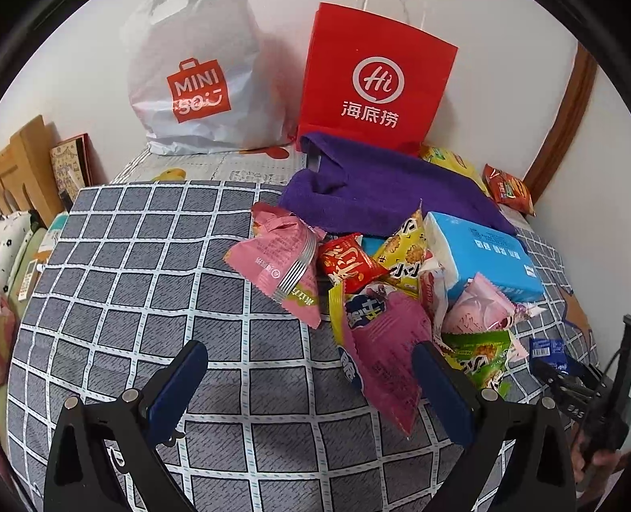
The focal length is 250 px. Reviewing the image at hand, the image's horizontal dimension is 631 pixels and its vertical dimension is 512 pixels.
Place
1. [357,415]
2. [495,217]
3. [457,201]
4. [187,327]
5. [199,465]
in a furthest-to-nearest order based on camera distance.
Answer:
1. [457,201]
2. [495,217]
3. [187,327]
4. [357,415]
5. [199,465]

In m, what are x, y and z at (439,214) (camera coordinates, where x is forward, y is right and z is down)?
(0.225, 0.124, -0.044)

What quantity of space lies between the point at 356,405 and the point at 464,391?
0.319ft

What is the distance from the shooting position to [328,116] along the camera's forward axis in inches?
14.22

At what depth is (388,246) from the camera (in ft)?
0.684

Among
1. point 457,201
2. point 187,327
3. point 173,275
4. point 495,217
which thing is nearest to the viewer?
point 187,327

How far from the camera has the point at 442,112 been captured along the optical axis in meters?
0.431

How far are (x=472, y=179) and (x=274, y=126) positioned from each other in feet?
1.342

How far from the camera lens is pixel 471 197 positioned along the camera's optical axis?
15.46 inches

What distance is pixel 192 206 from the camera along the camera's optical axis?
242 mm

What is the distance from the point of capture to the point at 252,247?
0.550 ft

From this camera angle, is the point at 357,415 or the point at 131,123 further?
the point at 131,123

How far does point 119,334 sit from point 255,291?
0.120 meters

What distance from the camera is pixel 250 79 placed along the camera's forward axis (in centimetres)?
27.0

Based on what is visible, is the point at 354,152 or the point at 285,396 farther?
the point at 354,152

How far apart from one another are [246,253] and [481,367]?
0.622 ft

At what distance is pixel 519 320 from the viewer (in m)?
0.202

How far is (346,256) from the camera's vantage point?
0.656 ft

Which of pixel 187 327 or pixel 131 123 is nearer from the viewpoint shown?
pixel 187 327

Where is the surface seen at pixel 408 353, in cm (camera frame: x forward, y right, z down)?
(11.4, 4.9, 5.0)

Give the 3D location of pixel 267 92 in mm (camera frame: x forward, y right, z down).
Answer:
(309, -70, -249)

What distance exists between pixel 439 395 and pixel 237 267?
5.67 inches

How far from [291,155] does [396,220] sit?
0.739 feet
